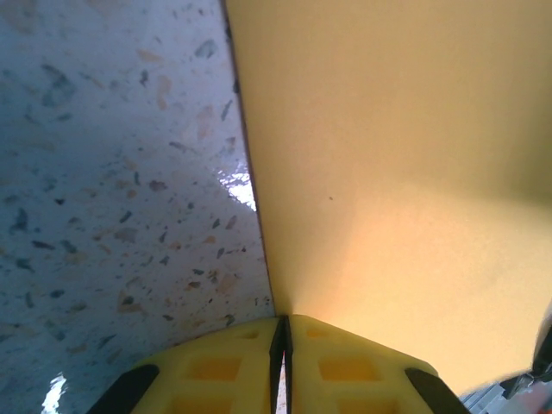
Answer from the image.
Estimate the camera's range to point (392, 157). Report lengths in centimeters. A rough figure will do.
Relative to the camera, point (392, 157) sits at a depth of 8 cm.
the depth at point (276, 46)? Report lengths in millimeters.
The estimated depth of point (276, 46) from the camera is 56 mm.
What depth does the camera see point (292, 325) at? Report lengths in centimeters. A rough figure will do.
The camera sees point (292, 325) at a depth of 8 cm.
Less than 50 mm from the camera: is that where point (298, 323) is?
no
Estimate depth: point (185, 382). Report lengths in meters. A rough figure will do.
Relative to the camera, point (185, 382) sits at a depth of 0.06 m.
